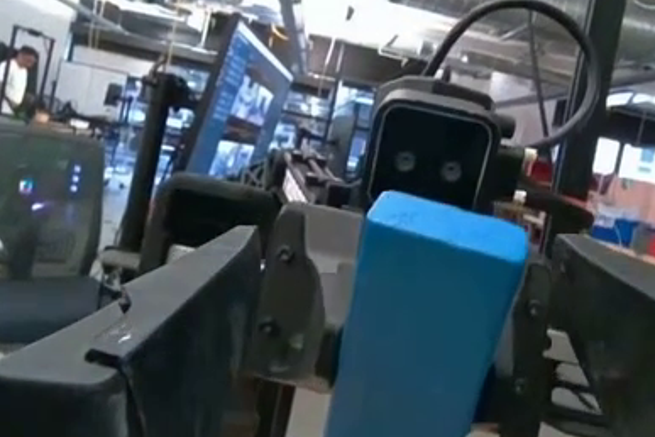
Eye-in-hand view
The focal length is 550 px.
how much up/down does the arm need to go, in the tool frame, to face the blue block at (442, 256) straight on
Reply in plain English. 0.6 cm up relative to the gripper axis.
